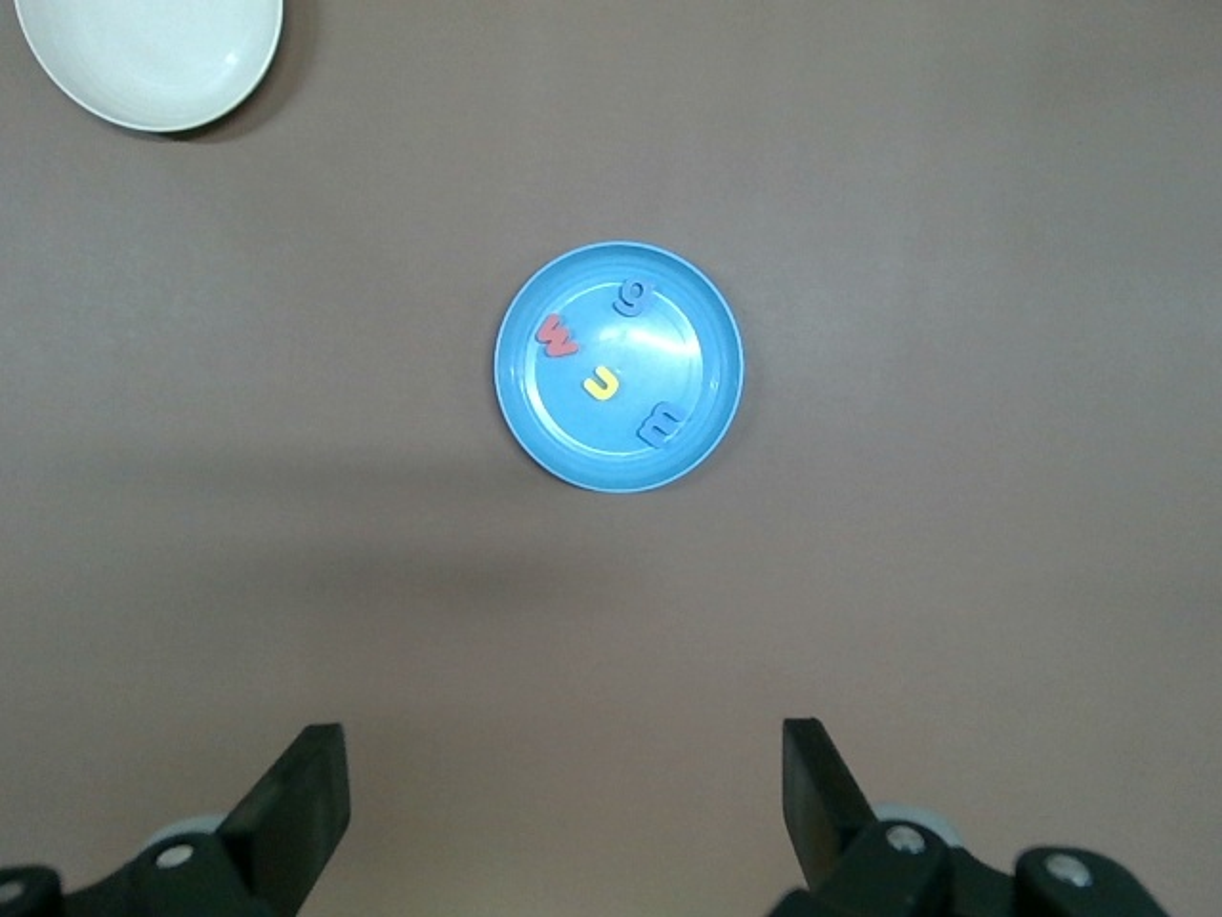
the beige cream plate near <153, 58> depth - 22.5 in.
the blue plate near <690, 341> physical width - 7.8 in.
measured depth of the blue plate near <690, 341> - 23.6 in.
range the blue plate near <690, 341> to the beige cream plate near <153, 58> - 18.7 in.
